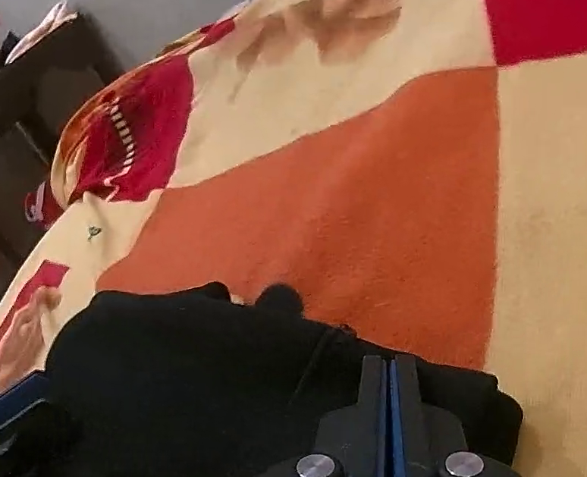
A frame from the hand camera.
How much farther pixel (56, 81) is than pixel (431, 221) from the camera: 156.7 centimeters.
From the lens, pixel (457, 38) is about 22.1 centimeters away.
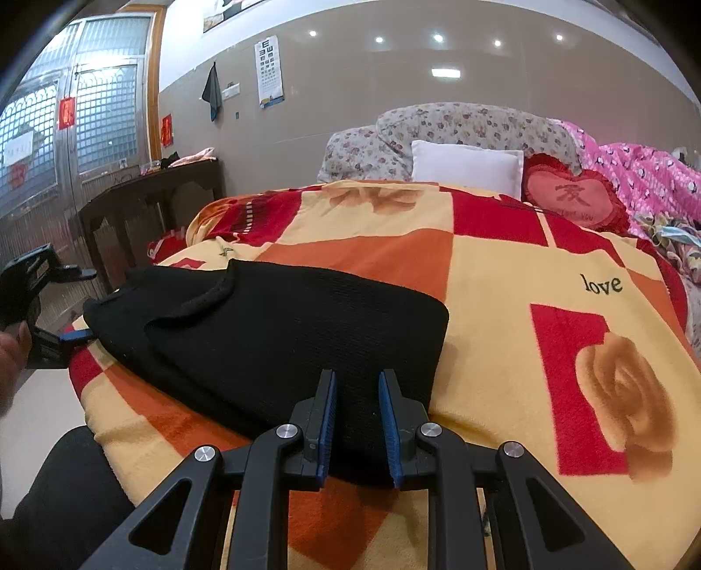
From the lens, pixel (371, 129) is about 103.1 centimeters away.
